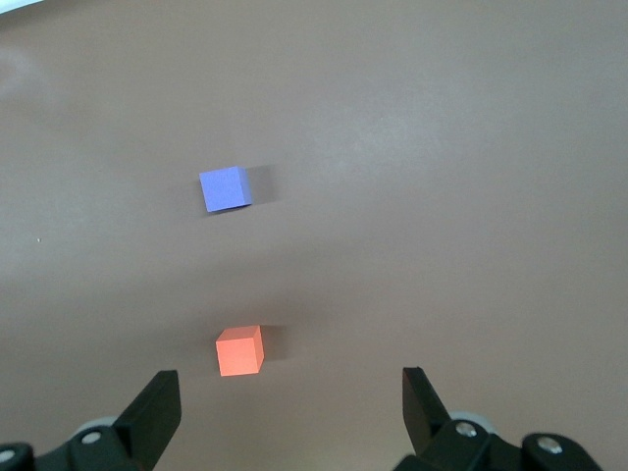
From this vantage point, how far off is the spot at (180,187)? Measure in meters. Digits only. 0.638
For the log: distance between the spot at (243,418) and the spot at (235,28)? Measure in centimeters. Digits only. 67.1
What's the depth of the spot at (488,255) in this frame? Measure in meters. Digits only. 0.639
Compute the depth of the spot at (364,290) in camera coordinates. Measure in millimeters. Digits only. 654
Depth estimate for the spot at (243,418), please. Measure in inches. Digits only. 27.3
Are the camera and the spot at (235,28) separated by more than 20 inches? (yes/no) Yes
